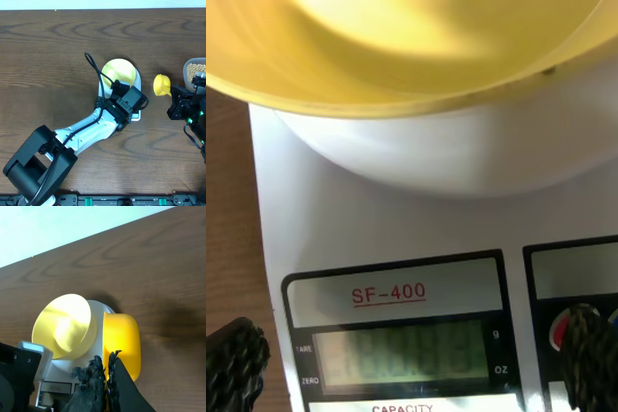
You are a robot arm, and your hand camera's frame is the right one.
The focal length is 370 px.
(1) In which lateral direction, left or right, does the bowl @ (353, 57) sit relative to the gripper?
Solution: Left
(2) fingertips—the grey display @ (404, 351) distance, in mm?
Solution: Roughly 18mm
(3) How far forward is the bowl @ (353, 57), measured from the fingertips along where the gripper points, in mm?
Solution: Roughly 31mm
